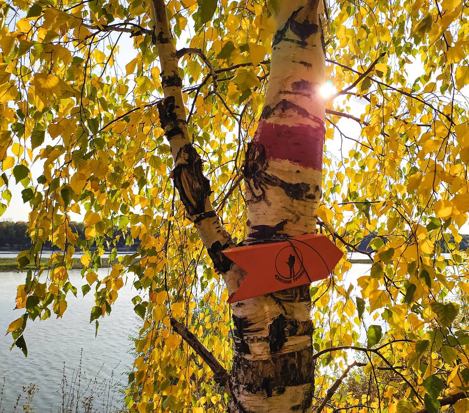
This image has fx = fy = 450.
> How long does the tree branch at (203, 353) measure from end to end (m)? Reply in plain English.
The length of the tree branch at (203, 353) is about 0.249 metres.
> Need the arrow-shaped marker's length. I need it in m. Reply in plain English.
The maximum extent of the arrow-shaped marker is roughly 0.247 metres.
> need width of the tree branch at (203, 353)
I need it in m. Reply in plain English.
For the tree branch at (203, 353), the width is 0.027 metres.
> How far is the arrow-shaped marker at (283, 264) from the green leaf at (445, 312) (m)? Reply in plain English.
The Euclidean distance from the arrow-shaped marker at (283, 264) to the green leaf at (445, 312) measures 0.353 metres.
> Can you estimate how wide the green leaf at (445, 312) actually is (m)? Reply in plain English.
The estimated width of the green leaf at (445, 312) is 0.048 metres.
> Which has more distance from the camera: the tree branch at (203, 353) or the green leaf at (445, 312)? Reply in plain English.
Out of the green leaf at (445, 312) and the tree branch at (203, 353), the one further from the camera is the tree branch.
